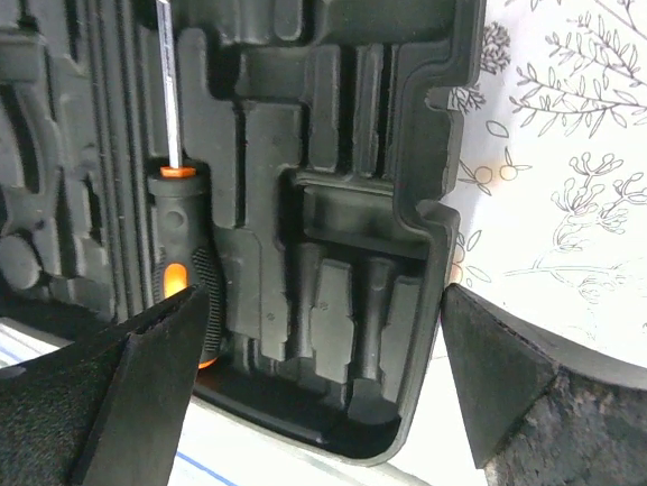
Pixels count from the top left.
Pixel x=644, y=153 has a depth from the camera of 15 cm.
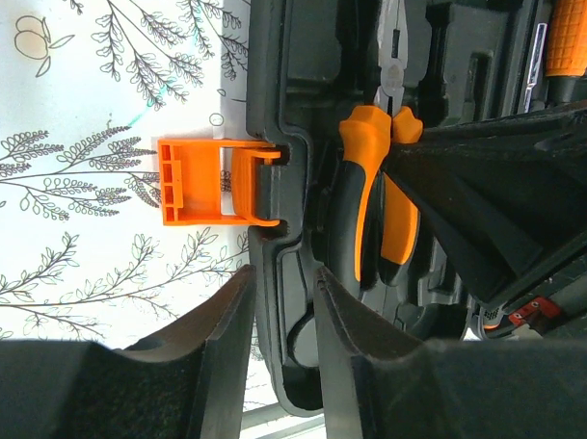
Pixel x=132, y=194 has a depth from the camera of 16 cm.
